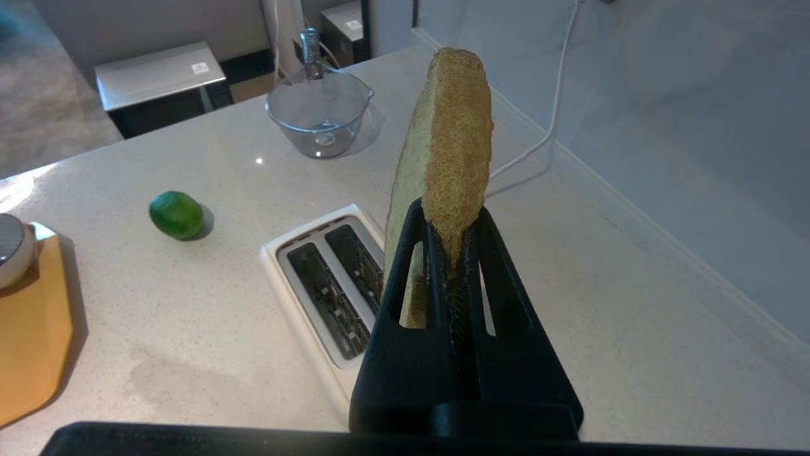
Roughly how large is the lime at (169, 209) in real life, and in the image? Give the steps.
Real span ≈ 7.6 cm
Opposite edges: (153, 199), (199, 229)
Span in pixels = √((199 − 153)² + (229 − 199)²) = 55 px
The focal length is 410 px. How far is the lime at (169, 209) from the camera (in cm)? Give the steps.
Distance = focal length × real span ÷ span in pixels = 410 × 7.6 ÷ 55 = 56.7 cm
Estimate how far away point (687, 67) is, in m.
0.469
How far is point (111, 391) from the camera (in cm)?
47.4
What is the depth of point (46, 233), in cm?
58.0
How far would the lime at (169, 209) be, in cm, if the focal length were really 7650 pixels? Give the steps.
Distance = focal length × real span ÷ span in pixels = 7650 × 7.6 ÷ 55 = 1057.1 cm
